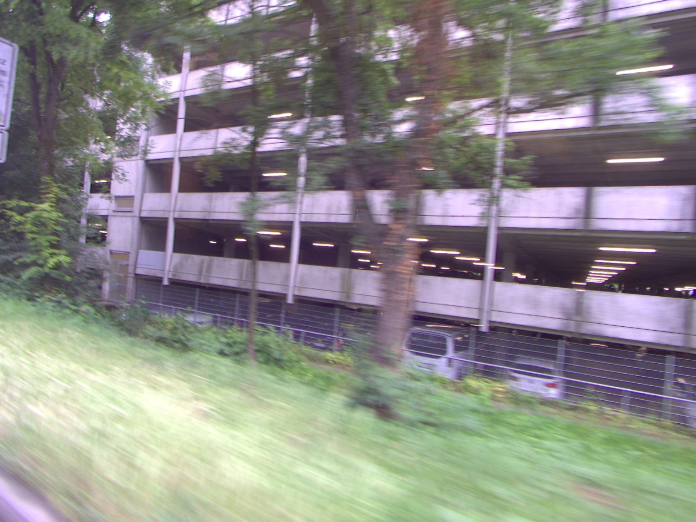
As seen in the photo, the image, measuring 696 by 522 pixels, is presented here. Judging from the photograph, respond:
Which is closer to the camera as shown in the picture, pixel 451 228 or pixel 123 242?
pixel 451 228

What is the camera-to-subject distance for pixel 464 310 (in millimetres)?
13929

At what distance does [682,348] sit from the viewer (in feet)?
37.2

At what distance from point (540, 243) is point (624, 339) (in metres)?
5.05

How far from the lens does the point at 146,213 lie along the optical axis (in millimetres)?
21639

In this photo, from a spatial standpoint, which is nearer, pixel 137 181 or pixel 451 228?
pixel 451 228

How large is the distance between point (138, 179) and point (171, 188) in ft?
6.44

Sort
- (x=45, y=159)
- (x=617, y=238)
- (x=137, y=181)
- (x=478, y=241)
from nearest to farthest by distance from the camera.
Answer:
(x=45, y=159)
(x=617, y=238)
(x=478, y=241)
(x=137, y=181)

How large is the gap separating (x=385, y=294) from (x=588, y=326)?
9.31 m

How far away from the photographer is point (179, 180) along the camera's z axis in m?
20.8

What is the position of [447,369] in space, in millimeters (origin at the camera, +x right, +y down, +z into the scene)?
(3357, 3526, 14556)

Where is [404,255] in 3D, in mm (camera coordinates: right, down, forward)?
(722, -72, 5589)

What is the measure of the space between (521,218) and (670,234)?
3.64 metres

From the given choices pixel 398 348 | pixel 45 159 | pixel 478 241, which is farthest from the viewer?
pixel 478 241

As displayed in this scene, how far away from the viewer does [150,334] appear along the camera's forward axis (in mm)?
16150

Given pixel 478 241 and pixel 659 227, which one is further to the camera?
pixel 478 241

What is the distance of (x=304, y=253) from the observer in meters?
31.3

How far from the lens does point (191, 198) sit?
20.2 m

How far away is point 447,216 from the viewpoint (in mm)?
14405

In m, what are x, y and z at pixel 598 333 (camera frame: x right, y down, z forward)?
(6.96, 1.96, 12.20)

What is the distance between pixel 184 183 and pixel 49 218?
1559 cm

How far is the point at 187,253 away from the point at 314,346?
8093 mm

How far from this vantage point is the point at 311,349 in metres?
16.4
